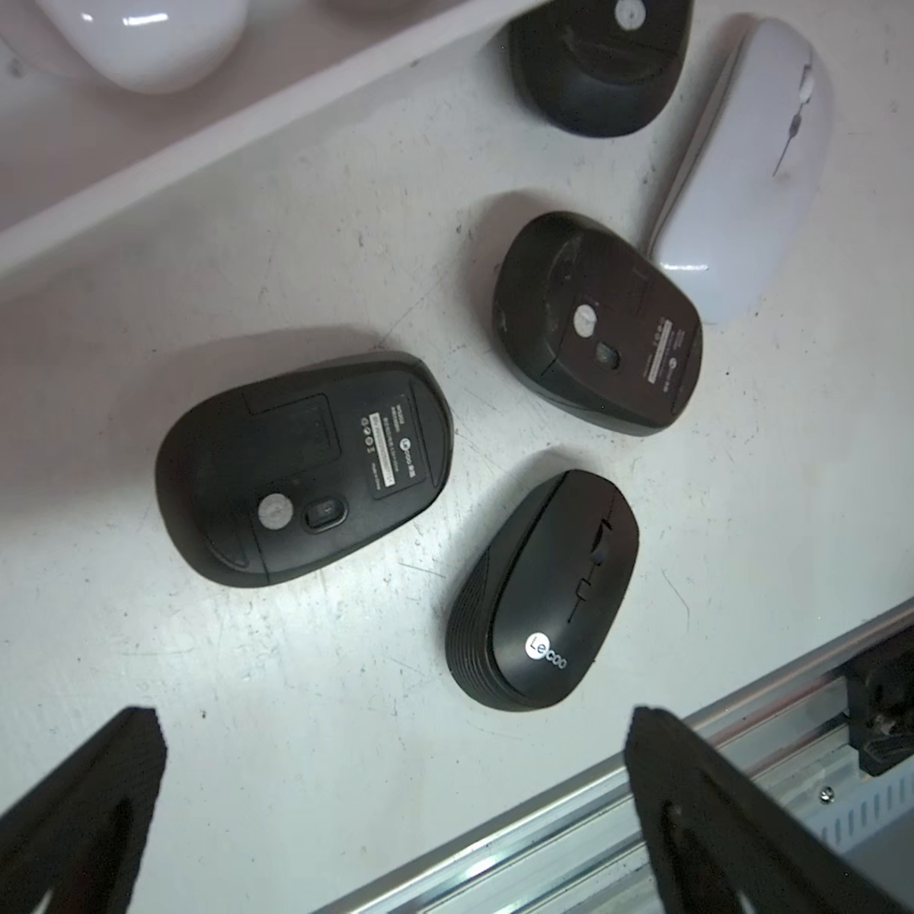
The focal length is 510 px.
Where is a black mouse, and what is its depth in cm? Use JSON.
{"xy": [538, 601], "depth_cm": 18.8}
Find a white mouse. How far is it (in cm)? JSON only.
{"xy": [746, 179], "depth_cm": 20.2}
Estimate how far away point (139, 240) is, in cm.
15.9
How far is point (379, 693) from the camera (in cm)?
20.6
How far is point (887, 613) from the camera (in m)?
0.292
